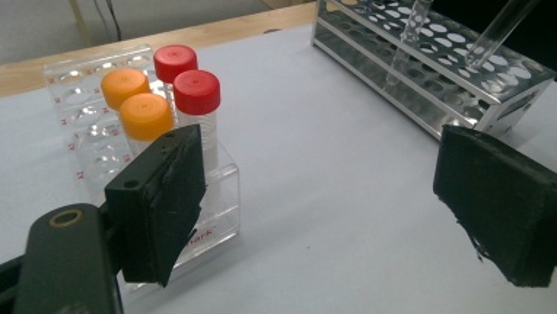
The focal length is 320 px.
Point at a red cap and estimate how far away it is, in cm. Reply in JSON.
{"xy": [174, 56], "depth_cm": 15.5}
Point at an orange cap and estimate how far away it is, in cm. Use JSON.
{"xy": [146, 119], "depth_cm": 13.2}
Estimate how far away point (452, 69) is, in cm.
28.1
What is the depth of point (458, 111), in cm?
28.4
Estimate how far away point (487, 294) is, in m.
0.214
